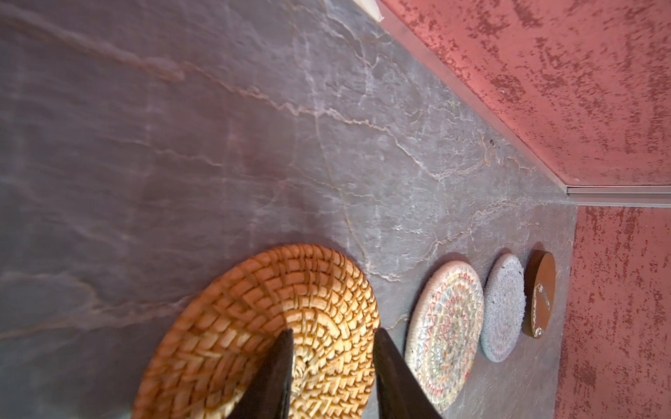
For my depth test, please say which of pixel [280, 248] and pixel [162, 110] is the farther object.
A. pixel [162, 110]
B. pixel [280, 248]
B.
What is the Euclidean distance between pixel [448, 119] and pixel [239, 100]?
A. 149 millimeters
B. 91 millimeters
A.
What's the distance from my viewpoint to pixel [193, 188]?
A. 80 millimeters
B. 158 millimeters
A.
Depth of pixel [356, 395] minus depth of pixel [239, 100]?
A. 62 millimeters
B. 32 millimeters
B.
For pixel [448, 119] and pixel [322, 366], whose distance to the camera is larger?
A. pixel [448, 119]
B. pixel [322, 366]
A.
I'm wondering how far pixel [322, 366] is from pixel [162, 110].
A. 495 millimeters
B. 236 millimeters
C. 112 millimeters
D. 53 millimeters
C.
